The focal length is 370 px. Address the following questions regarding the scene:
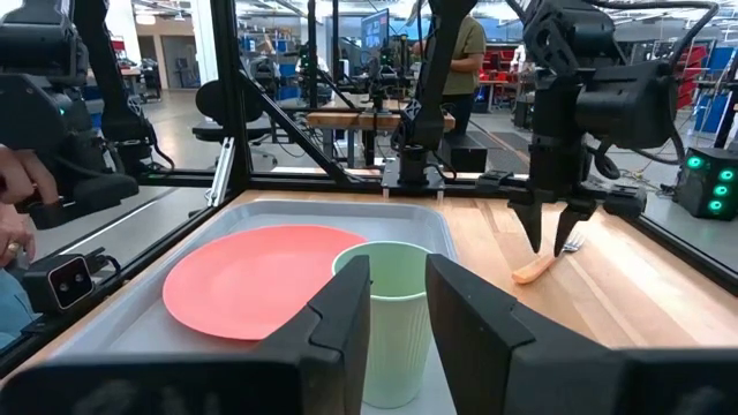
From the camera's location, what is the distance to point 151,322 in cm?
37.6

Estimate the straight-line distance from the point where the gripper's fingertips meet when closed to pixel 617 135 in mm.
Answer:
333

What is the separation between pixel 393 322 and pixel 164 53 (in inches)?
217.32

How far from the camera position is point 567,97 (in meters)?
0.390

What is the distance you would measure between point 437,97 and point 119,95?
24.63 inches

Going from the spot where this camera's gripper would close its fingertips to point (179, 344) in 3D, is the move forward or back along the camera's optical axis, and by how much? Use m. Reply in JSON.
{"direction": "forward", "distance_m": 0.238}

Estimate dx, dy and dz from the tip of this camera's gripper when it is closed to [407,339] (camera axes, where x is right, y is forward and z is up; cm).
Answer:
(1.6, 14.9, -7.2)

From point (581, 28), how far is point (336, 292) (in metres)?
0.424

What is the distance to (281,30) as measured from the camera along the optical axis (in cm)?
428.4

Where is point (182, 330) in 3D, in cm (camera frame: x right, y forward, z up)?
(-18.3, 36.6, -12.0)

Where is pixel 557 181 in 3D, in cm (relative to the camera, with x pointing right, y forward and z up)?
(21.3, 42.2, 3.0)

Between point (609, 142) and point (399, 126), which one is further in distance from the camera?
point (399, 126)

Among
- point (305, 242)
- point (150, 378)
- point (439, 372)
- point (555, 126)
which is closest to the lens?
point (150, 378)

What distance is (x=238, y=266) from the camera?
0.478m

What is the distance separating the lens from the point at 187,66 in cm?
475.8

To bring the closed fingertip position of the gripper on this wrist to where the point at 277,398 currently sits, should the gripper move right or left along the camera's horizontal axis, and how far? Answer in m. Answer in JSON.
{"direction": "left", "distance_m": 0.019}

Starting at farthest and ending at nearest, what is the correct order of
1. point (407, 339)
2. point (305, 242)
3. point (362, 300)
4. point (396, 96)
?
point (396, 96), point (305, 242), point (407, 339), point (362, 300)

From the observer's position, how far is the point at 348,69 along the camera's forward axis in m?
2.578

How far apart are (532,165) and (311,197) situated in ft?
1.395

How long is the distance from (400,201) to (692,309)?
448 mm

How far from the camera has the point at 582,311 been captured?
0.389 meters

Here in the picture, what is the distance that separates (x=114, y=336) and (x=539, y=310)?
0.427m

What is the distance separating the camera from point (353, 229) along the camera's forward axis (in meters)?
0.596

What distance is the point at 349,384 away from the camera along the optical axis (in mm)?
60

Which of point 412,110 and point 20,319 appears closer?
point 20,319

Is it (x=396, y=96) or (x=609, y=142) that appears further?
(x=396, y=96)

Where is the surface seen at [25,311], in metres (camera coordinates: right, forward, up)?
(-0.346, 0.374, -0.105)
